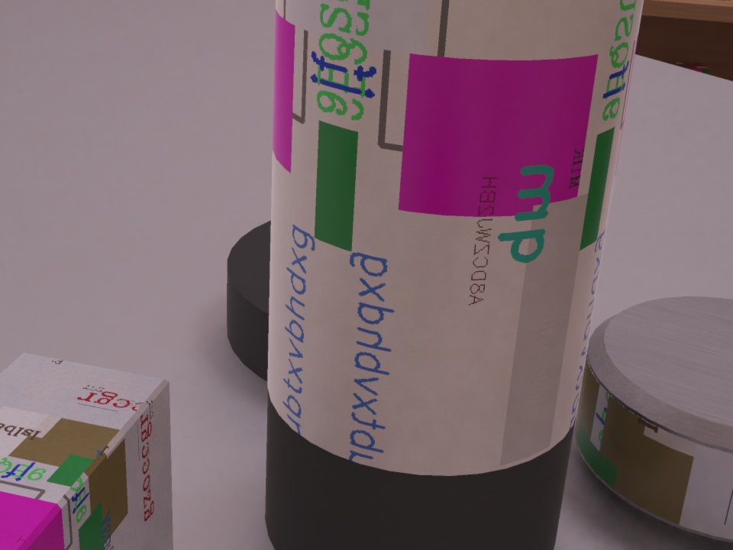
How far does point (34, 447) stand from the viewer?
18.6cm

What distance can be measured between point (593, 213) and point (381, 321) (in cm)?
4.9

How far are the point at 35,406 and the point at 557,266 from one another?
10.5 cm

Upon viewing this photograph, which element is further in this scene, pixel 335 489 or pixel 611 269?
pixel 611 269

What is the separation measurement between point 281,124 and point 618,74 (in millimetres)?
69

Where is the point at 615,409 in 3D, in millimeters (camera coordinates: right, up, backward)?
(66, -35, -290)

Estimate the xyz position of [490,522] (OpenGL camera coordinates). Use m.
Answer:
(0.028, -0.056, -0.247)

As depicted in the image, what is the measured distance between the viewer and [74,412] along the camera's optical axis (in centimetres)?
19.6

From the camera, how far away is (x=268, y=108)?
611 millimetres

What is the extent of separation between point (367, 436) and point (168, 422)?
4.6 cm

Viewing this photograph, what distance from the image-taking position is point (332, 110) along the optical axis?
0.697ft

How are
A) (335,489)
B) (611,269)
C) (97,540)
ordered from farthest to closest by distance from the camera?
(611,269) > (335,489) > (97,540)

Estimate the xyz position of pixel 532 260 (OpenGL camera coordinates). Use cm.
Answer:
(3.3, 0.3, -22.0)

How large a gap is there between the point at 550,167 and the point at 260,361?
0.157m

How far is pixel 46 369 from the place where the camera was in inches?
8.21

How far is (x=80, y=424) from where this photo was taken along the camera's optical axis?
7.58 inches

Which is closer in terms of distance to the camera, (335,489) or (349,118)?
(349,118)

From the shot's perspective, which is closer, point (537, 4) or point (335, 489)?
point (537, 4)

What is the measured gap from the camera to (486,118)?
0.668 feet

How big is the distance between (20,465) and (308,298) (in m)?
0.074

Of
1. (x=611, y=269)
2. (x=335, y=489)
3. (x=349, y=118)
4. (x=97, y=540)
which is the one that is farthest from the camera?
(x=611, y=269)

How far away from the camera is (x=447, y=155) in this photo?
20.7 centimetres

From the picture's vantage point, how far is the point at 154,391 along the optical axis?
8.03 inches
